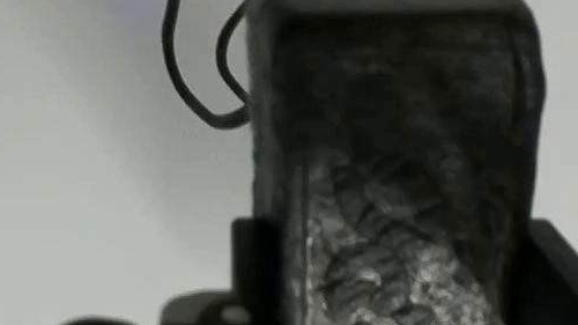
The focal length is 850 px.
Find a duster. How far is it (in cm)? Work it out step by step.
Location: (394, 202)
Opposite edges: (256, 218), (528, 218)
Span in pixels = 528 − 256 = 272 px
Real span ≈ 4.9 cm
Distance from the camera = focal length × real span ÷ span in pixels = 850 × 4.9 ÷ 272 = 15.3 cm
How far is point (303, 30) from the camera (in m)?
0.140
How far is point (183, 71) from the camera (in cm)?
29.8
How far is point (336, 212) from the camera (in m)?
0.147
